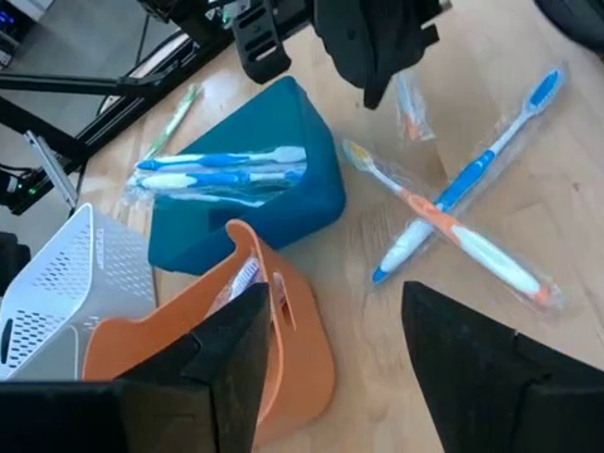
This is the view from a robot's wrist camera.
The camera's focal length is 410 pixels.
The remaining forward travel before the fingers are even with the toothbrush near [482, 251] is 14.1 cm.
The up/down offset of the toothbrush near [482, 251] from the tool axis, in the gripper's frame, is 4.7 cm down.
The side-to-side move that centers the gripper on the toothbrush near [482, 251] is 10.8 cm right.
